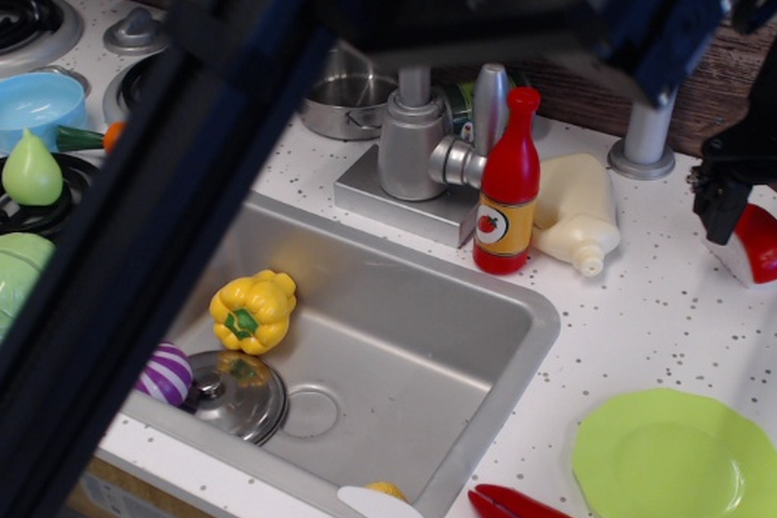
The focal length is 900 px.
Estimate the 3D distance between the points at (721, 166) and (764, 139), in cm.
2.3
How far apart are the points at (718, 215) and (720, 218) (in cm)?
0.3
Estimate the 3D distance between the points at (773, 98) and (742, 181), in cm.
4.2
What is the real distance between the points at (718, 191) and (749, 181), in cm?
1.9
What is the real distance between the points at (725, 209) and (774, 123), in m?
0.047
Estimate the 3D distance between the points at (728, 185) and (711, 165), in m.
0.014
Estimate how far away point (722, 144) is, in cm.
44.2
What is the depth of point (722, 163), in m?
0.450
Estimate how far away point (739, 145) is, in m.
0.441
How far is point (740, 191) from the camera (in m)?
0.450
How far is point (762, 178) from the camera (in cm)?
46.1
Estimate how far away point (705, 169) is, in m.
0.450
